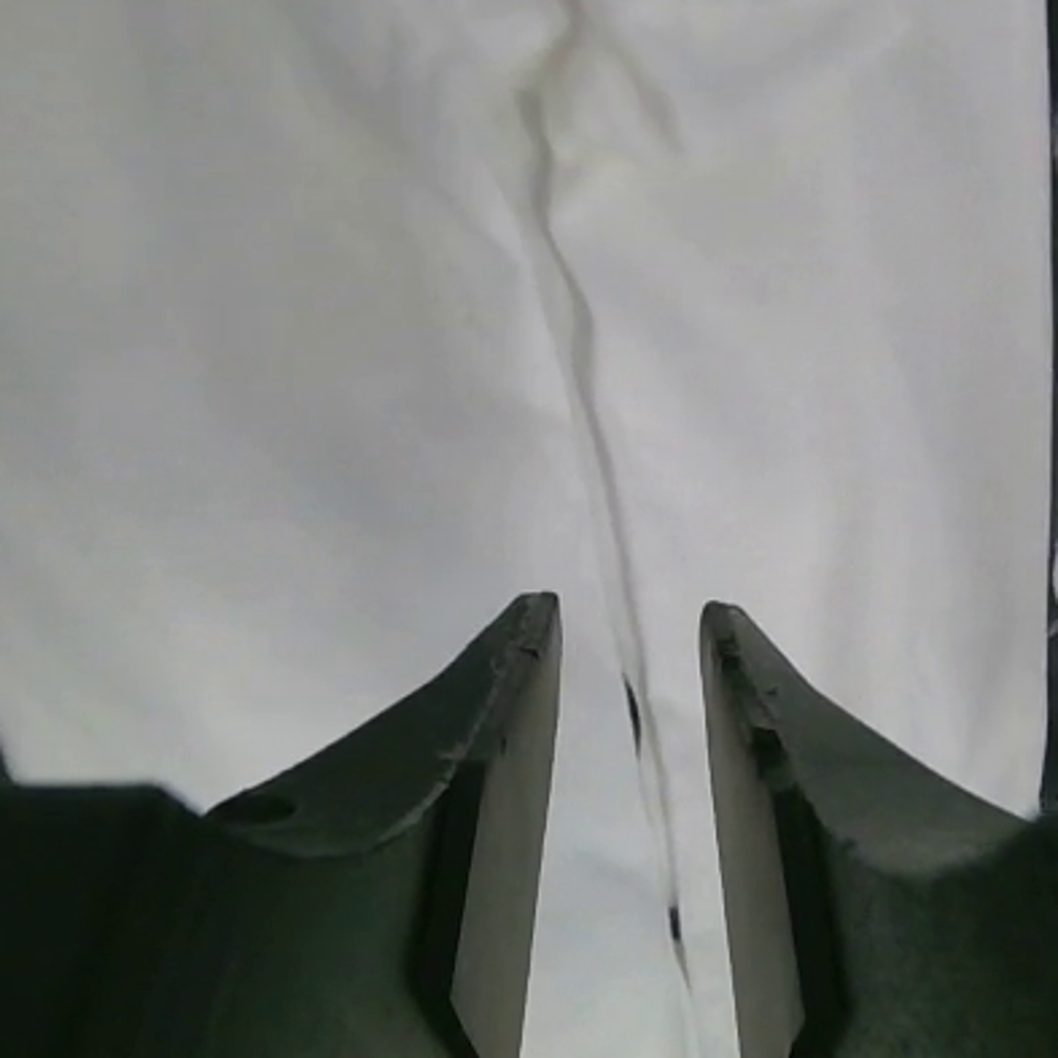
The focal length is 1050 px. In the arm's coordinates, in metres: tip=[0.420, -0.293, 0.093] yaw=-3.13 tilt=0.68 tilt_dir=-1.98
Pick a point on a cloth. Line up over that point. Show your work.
Cloth: pixel (262, 238)
Spot straight below the gripper: (516, 492)
Error right in the picture ≈ -0.046 m
Error up in the picture ≈ 0.052 m
Picture right, in the arm's axes = (cos(yaw), sin(yaw)) = (cos(-3.13), sin(-3.13)) = (-1.000, -0.012)
Picture up, in the arm's axes = (-sin(yaw), cos(yaw)) = (0.012, -1.000)
Move = error right * picture right + error up * picture up = -0.046 * (-1.000, -0.012) + 0.052 * (0.012, -1.000) = (0.047, -0.051) m
Target = tip + move = (0.420, -0.293) + (0.047, -0.051) = (0.467, -0.344) m
Length of the move = sqrt(0.047^2 + (-0.051)^2) = 0.069 m
Already lined up (within 0.02 m)? 0.069 >= 0.02, so no
